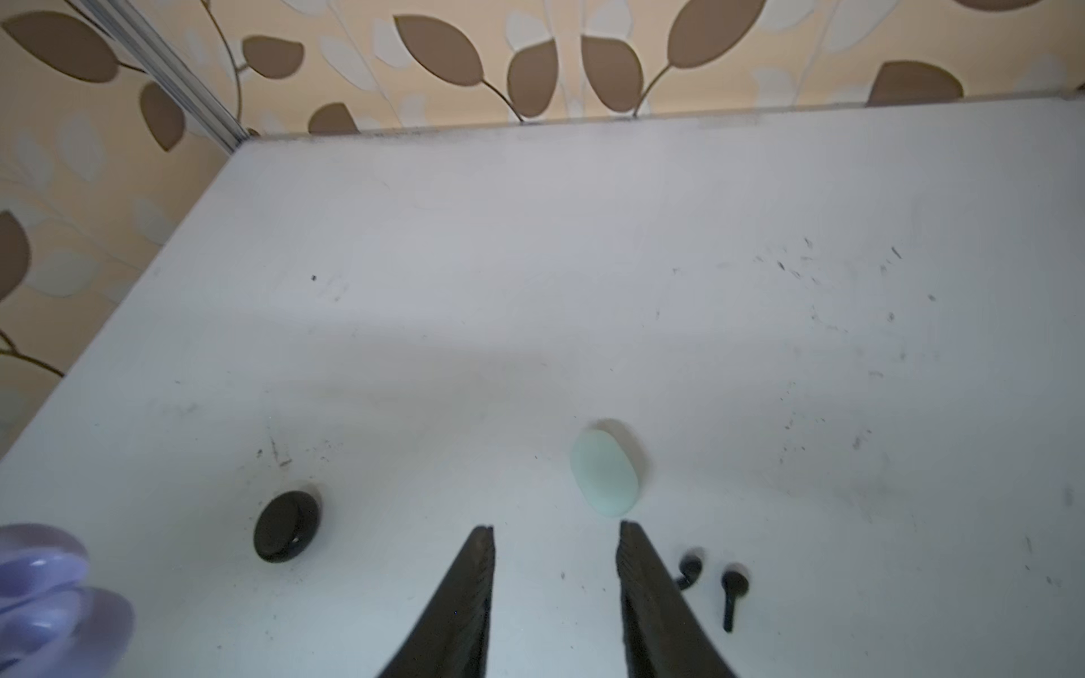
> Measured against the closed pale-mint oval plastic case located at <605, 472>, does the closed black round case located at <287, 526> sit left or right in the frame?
Left
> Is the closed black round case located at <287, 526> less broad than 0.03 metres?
Nope
